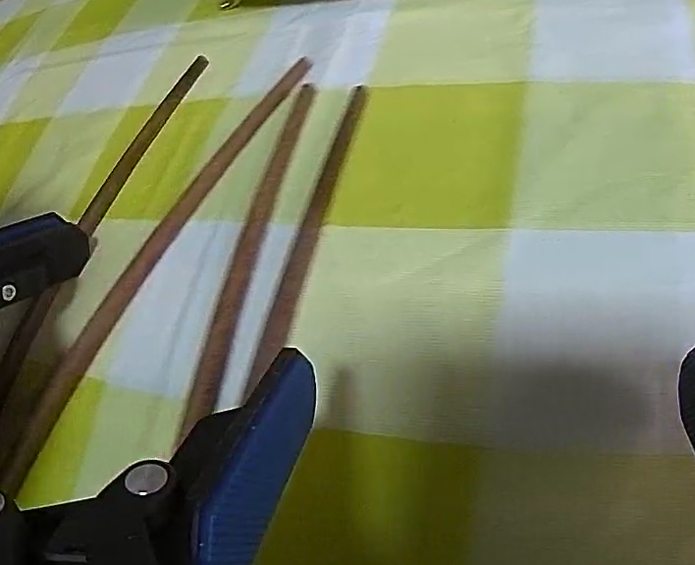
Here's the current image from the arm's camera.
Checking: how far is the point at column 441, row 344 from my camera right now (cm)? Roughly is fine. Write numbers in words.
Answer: Fifteen centimetres.
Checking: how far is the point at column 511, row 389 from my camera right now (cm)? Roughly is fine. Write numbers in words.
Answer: Thirteen centimetres.
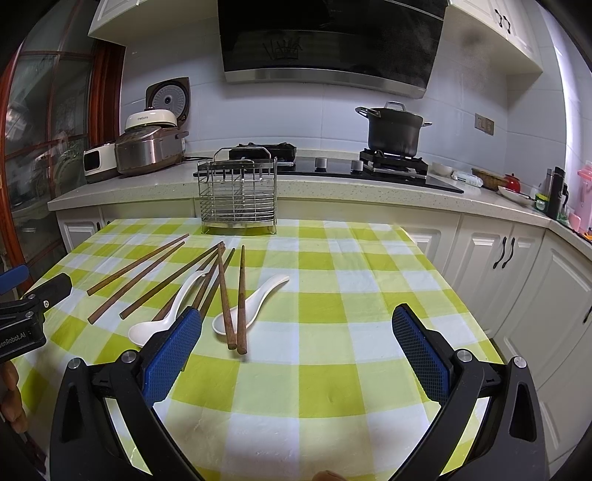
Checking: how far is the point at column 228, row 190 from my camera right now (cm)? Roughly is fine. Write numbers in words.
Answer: Forty-one centimetres.
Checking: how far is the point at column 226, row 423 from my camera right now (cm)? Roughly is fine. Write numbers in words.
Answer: Fourteen centimetres.
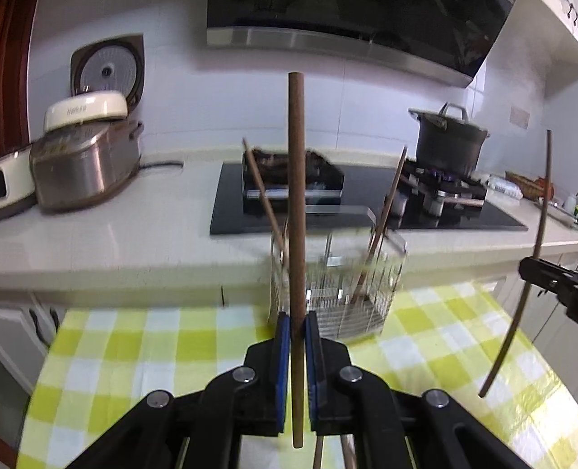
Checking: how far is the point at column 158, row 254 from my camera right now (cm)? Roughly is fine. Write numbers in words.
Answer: Thirty-seven centimetres.
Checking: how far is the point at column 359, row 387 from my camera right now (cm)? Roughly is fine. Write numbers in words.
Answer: Seven centimetres.
